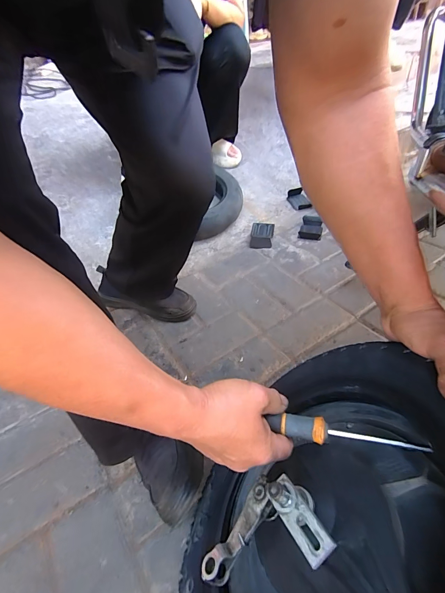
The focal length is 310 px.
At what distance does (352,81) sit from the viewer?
256 mm

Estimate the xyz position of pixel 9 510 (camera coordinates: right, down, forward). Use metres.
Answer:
(-0.320, 0.322, 0.465)

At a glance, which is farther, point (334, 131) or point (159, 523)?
point (159, 523)

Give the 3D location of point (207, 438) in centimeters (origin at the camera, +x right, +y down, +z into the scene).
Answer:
(-1.3, 12.4, 26.9)

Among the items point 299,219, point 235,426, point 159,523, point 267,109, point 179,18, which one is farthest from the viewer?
point 267,109

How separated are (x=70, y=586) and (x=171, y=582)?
0.430ft

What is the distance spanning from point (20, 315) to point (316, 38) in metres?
0.281

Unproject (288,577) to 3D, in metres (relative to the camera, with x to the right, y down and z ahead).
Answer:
(0.057, 0.241, 0.266)

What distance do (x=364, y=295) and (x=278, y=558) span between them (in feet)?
2.021

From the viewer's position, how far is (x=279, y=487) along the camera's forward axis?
0.262 meters

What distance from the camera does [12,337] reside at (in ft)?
0.623

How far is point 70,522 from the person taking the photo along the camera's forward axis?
0.452 meters

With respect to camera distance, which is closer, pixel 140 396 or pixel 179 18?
pixel 140 396

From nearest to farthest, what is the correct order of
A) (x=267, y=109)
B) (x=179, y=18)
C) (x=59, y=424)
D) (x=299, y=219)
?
(x=179, y=18) → (x=59, y=424) → (x=299, y=219) → (x=267, y=109)

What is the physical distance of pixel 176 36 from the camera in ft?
1.233

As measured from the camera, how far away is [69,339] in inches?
8.37

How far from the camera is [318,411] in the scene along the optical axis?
40.2 cm

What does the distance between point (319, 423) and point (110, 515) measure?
36.6cm

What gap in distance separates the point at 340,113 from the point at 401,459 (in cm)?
33.1

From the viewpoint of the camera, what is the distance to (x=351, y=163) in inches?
11.11

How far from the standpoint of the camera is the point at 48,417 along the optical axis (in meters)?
0.582

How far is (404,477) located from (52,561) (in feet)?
1.514
